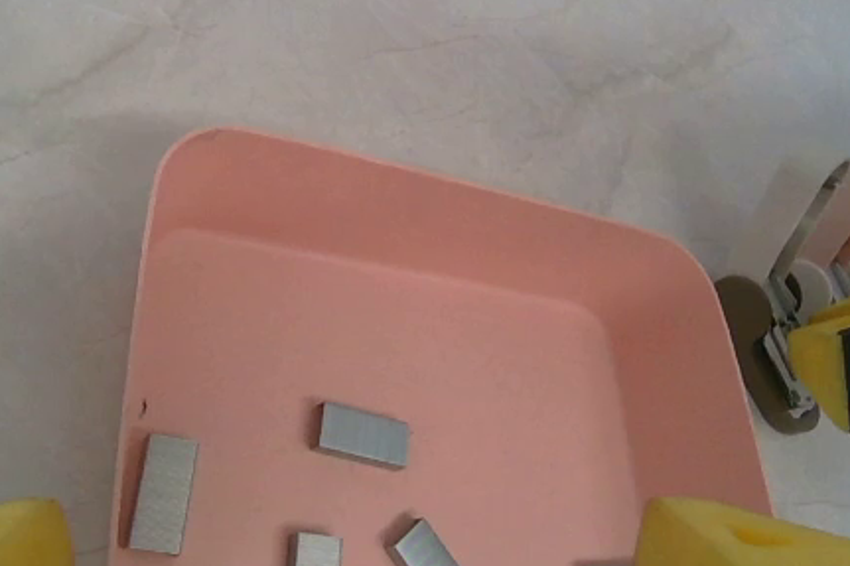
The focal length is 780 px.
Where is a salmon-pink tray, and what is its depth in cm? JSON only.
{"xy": [379, 196], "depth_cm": 21.7}
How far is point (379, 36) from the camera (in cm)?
29.3
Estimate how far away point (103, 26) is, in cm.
24.0
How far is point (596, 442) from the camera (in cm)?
25.4
